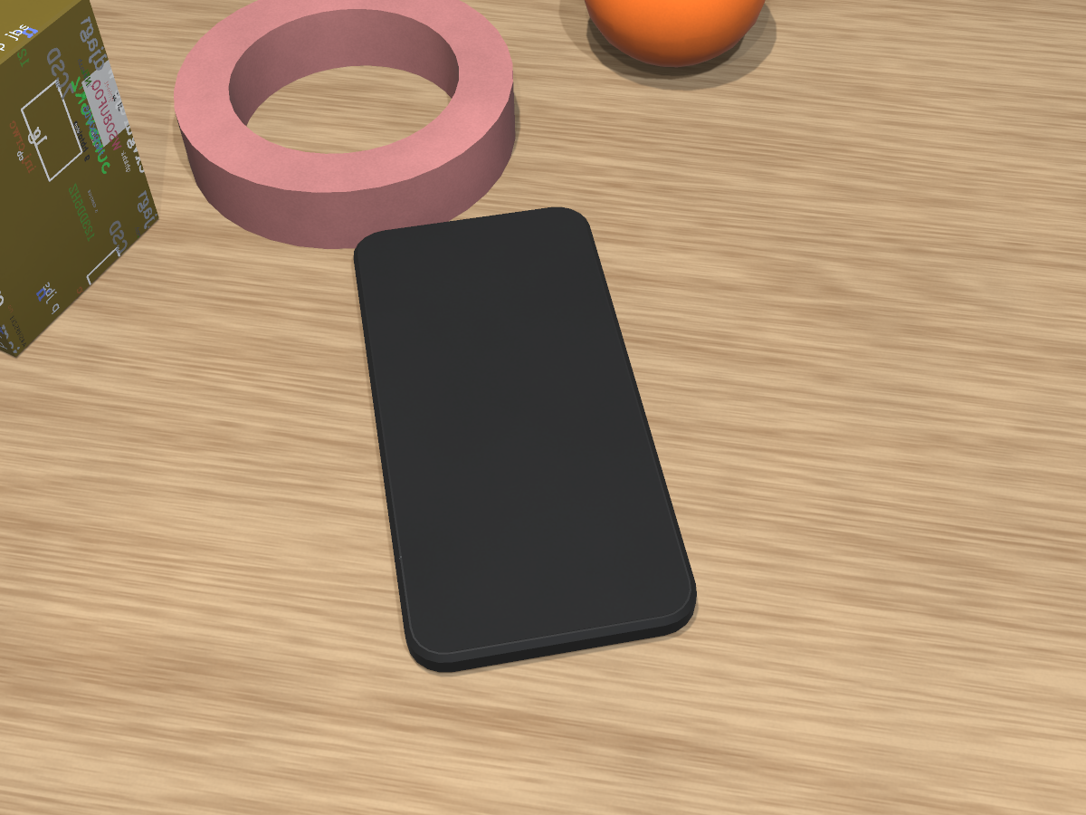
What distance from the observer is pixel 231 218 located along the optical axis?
0.44m

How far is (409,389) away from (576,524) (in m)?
0.07

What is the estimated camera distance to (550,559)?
0.35 meters

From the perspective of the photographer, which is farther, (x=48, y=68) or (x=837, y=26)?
(x=837, y=26)

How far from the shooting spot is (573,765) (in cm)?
32.5

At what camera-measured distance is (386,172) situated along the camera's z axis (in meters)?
0.42

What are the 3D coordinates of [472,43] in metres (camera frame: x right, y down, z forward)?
(-0.024, -0.123, 0.462)

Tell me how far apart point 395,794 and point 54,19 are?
0.23 m

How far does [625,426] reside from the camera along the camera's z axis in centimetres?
37.8

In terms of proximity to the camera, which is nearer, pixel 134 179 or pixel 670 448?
pixel 670 448

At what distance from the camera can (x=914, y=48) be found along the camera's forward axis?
1.626 ft

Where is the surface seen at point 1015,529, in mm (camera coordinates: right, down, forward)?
(126, 32, 365)

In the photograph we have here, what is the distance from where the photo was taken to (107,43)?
1.659ft

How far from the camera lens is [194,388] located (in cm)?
40.0

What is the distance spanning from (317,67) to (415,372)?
156 millimetres

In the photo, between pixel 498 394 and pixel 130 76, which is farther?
pixel 130 76

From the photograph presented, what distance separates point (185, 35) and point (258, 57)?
5.4cm

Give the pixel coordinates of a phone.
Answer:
(514,445)
